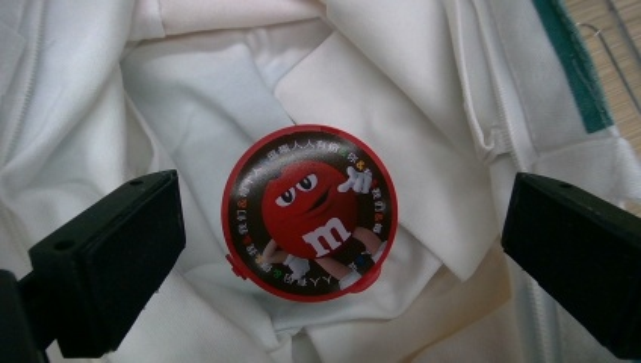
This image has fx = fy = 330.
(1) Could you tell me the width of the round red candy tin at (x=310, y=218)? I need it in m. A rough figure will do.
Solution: 0.06m.
